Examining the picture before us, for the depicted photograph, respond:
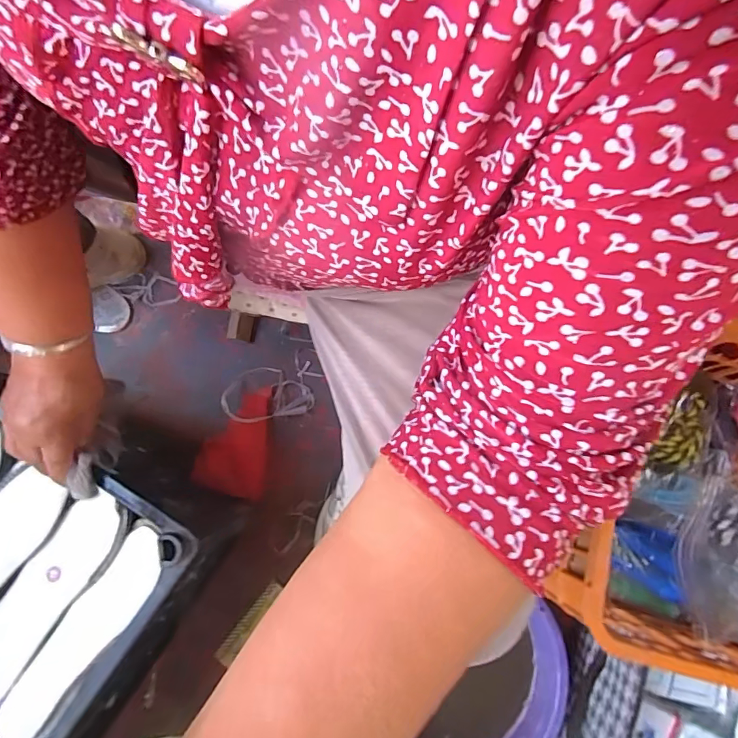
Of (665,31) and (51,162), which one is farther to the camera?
(51,162)

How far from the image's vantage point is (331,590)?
17.0cm

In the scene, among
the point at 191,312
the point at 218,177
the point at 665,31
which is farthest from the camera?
the point at 191,312

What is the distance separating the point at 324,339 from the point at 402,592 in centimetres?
27.1

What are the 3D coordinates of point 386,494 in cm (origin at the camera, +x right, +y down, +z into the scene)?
(0.9, 5.4, 19.0)

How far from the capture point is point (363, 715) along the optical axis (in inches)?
5.81

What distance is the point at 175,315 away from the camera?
0.761 m

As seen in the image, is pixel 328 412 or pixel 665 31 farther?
pixel 328 412

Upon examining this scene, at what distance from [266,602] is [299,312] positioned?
1.499ft

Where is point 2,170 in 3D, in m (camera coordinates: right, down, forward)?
(-0.231, -0.127, 0.292)

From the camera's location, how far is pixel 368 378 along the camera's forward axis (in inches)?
13.34

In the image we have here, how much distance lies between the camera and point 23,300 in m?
0.358

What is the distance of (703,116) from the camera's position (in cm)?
9.7

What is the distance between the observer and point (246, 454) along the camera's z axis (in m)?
0.697

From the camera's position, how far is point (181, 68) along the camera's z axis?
156 mm

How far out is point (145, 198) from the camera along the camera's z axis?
236 mm

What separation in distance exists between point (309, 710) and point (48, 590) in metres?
0.471

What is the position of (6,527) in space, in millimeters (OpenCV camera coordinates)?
(-377, 165, 491)

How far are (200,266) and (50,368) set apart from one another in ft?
0.723

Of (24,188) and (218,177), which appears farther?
(24,188)

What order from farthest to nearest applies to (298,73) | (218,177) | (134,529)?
(134,529) > (218,177) > (298,73)

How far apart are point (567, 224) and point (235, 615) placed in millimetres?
735

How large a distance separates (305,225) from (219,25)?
8.0 cm
